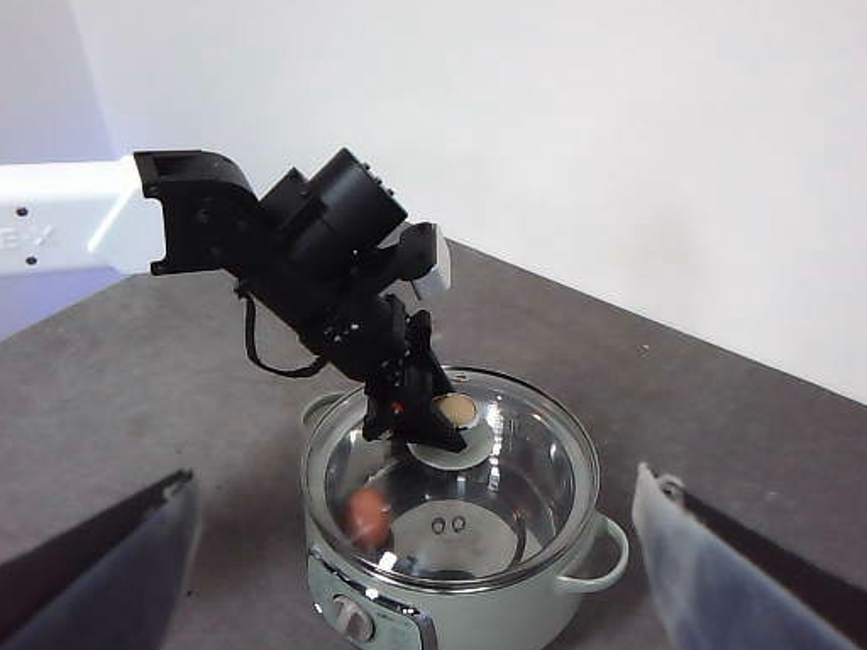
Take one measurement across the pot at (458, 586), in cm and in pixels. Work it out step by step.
Physical size ≈ 22.9 cm
Opposite edges: (309, 557), (598, 491)
Size in the image = sqrt((598 - 309)^2 + (557 - 491)^2) = 296 px
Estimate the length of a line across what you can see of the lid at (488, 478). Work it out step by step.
Physical size ≈ 23.6 cm
Opposite edges: (303, 478), (596, 478)
Size in the image = 596 - 303 = 293 px
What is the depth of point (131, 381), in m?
0.89
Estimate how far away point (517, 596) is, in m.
0.55
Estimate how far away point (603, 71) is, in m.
0.86
